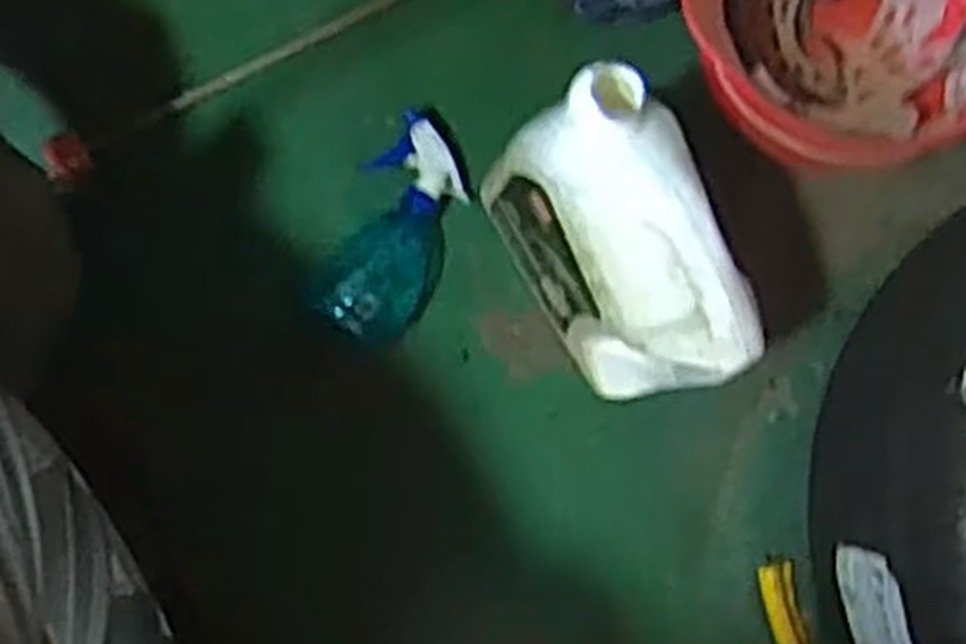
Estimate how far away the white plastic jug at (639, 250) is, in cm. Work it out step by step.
Endpoints: (574, 74), (743, 372)
True size ≈ 25.7 cm
Size in pixels = √((743 - 574)² + (372 - 74)²) = 343 px
Focal length ≈ 1180 px
Distance from the camera = focal length × true size / size in pixels = 1180 × 25.7 / 343 = 88.4 cm
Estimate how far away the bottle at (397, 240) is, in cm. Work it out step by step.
Endpoints: (446, 125), (344, 335)
True size ≈ 19.5 cm
Size in pixels = √((446 - 344)² + (335 - 125)²) = 233 px
Distance from the camera = focal length × true size / size in pixels = 1180 × 19.5 / 233 = 98.8 cm
